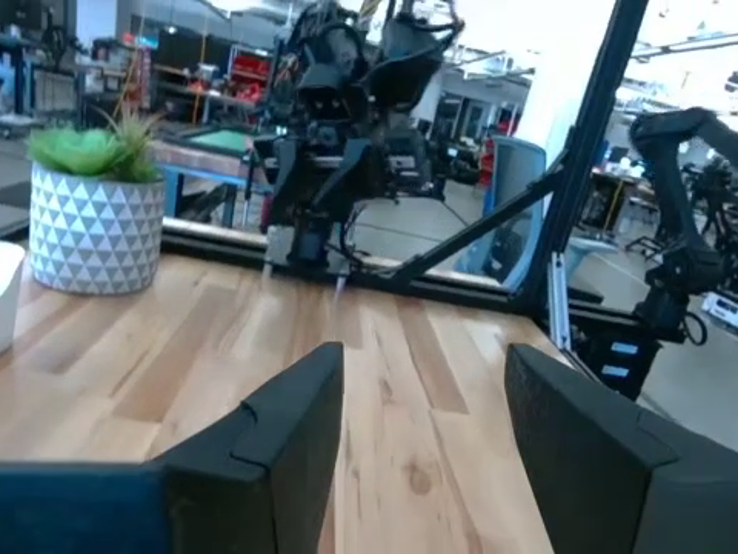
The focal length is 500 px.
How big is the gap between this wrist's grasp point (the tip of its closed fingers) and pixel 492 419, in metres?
0.408

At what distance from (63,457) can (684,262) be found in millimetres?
858

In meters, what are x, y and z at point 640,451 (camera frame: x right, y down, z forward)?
(0.035, 0.022, 0.062)

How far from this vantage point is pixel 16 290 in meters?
0.420

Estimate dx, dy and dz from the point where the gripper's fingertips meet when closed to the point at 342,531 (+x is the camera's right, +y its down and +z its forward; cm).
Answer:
(-3.2, 14.4, 21.0)

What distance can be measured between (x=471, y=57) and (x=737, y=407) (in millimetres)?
3303

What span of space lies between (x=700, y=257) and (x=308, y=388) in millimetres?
878

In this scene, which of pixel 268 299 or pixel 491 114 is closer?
pixel 268 299

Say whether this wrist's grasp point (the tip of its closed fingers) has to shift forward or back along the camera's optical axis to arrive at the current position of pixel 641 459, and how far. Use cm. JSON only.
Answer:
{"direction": "back", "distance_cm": 4.8}

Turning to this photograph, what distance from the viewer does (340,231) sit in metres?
0.740

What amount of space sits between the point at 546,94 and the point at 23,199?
3.809 metres

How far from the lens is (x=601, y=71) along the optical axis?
2.214ft

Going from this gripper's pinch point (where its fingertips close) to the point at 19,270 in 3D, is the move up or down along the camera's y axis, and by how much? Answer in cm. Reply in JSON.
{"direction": "up", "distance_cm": 2.6}

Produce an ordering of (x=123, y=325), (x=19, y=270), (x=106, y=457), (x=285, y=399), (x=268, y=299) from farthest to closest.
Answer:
1. (x=268, y=299)
2. (x=123, y=325)
3. (x=19, y=270)
4. (x=106, y=457)
5. (x=285, y=399)

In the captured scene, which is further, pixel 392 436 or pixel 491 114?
pixel 491 114

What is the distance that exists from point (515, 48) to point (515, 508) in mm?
4524

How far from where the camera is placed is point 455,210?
3984mm

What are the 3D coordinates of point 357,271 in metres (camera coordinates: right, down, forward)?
(-0.017, -0.008, 0.763)

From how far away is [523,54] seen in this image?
4.195 m

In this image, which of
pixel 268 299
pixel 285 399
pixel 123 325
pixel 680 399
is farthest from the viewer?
pixel 680 399

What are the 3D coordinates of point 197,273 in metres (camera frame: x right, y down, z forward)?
(-0.232, -0.005, 0.683)

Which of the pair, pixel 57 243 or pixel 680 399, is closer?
pixel 57 243

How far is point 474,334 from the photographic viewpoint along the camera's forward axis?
2.245 ft

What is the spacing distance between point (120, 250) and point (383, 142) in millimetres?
311

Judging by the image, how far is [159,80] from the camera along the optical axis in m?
4.439

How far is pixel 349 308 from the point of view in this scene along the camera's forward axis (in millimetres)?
676

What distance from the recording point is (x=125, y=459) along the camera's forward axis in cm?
34.0
